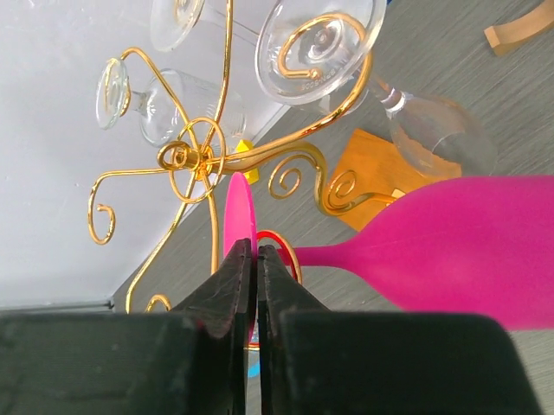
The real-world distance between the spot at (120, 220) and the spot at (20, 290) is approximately 32 centimeters.
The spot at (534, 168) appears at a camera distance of 39 centimeters.
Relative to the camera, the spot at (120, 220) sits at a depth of 76 centimeters.
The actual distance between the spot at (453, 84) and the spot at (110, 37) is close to 42 centimeters.
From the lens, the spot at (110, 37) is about 45 centimeters away.
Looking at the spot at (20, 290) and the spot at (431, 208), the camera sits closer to the spot at (431, 208).
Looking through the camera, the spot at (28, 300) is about 88 centimeters away.
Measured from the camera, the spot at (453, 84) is 45 centimeters away.
